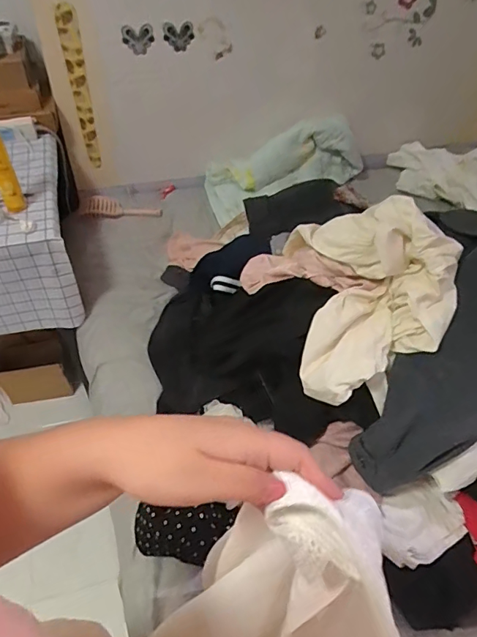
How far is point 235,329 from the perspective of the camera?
0.859 meters

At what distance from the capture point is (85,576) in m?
1.110

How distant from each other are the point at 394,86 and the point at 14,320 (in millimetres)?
1307

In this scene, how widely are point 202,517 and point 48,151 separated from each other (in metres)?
0.934

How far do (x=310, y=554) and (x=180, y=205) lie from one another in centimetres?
124.4

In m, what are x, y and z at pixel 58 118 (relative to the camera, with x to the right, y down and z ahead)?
(-0.491, -0.545, 1.278)

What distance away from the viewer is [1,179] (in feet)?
3.097

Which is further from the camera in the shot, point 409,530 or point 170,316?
point 170,316

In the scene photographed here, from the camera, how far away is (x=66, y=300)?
1.095m

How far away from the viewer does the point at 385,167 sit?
1.477 meters

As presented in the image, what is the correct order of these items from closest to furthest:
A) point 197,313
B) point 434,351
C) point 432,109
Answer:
point 434,351
point 197,313
point 432,109

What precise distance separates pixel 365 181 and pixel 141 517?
1158mm

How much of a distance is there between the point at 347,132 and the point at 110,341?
0.891 metres

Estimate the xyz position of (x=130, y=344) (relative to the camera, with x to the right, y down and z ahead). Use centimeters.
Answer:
(-26.6, 6.4, 115.1)

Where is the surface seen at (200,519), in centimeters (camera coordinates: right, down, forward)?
(-6.0, 32.1, 74.7)

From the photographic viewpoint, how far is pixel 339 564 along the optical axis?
10.27 inches

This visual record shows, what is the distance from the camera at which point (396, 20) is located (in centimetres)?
131.0

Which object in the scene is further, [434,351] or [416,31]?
[416,31]

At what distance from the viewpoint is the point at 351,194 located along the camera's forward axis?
1.032 metres

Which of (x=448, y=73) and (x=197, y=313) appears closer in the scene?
(x=197, y=313)

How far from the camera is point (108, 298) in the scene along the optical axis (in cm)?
117.6

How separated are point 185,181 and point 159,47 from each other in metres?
0.369

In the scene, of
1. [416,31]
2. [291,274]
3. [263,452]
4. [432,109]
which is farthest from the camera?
[432,109]
